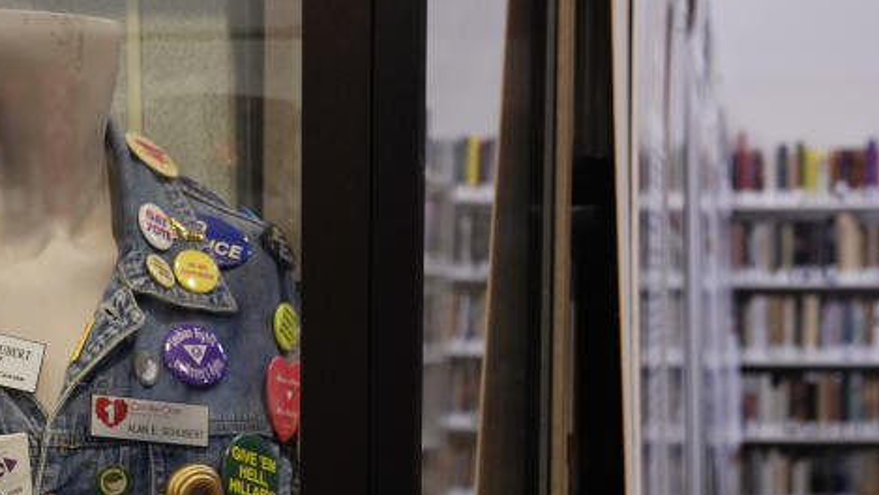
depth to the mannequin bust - 1.52 meters
